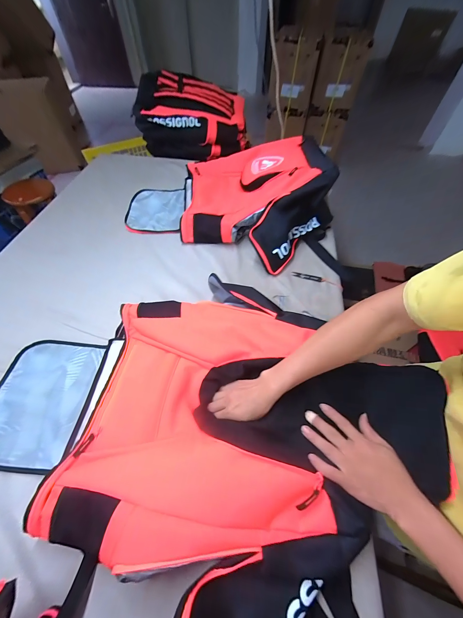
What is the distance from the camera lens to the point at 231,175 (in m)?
0.996

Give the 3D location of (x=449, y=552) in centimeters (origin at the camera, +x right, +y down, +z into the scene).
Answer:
(28.1, 31.3, 30.4)

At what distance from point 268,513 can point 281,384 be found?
201 mm

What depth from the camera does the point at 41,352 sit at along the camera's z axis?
2.074 ft

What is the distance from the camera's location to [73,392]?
572mm

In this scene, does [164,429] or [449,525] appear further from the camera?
[164,429]

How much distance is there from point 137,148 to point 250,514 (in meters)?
2.564

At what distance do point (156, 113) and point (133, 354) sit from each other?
4.067 feet

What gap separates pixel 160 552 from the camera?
34.4cm

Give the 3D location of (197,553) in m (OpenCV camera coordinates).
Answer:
(-0.050, 0.360, 0.348)

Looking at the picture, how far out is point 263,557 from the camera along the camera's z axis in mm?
362

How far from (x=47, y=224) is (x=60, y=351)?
71.4 centimetres

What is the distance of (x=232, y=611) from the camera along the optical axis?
0.347 meters

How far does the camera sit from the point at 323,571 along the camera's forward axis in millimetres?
368

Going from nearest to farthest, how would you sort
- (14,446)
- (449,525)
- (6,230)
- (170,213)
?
(449,525) < (14,446) < (170,213) < (6,230)

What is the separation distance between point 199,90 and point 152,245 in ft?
3.312

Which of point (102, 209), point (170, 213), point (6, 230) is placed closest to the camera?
point (170, 213)

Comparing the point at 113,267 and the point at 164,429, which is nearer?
the point at 164,429

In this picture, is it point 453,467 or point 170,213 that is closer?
point 453,467

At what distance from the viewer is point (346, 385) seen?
47.5cm

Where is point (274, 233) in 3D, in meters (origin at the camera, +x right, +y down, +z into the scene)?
(0.144, -0.252, 0.788)

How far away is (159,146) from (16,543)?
5.011 ft

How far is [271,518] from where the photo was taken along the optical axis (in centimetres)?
37.9
